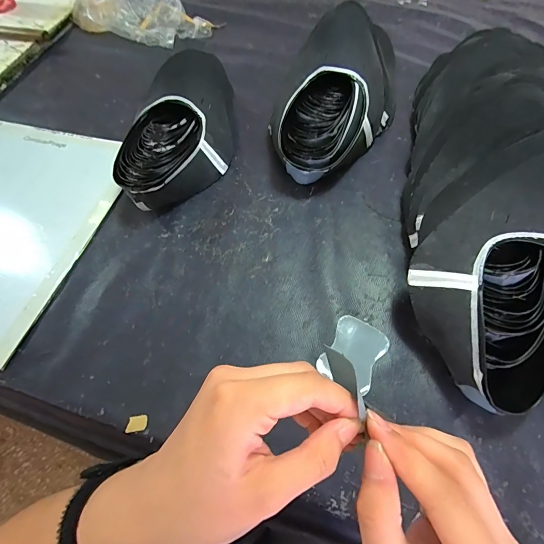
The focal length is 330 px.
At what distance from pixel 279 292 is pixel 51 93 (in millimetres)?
608

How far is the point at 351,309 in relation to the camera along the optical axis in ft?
1.272

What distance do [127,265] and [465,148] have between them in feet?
1.403

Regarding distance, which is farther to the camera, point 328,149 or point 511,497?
point 328,149

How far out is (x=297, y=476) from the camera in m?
0.147

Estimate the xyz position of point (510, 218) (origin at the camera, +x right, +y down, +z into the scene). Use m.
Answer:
(0.230, -0.051, 0.319)

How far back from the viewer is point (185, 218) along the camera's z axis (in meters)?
0.467

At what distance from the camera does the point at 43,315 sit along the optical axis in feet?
1.322

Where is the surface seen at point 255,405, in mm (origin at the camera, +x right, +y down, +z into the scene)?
(-7, 59, 146)

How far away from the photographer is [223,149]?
498 millimetres

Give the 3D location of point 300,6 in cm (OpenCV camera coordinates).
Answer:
(6.5, -61.2, 76.4)

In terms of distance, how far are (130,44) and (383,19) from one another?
1.759ft

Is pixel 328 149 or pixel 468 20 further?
pixel 468 20

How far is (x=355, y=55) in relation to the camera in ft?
1.506

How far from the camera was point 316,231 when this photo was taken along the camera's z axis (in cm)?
44.3

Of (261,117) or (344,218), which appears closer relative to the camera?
(344,218)

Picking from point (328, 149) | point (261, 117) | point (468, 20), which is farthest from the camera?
point (468, 20)

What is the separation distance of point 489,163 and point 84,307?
0.485 metres

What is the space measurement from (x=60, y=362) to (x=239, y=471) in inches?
12.85

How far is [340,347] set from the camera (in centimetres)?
36.5

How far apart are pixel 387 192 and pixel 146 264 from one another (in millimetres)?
347

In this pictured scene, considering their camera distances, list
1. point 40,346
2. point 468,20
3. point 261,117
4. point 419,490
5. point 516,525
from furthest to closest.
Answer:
point 468,20 → point 261,117 → point 40,346 → point 516,525 → point 419,490

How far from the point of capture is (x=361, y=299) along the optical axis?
0.394 meters
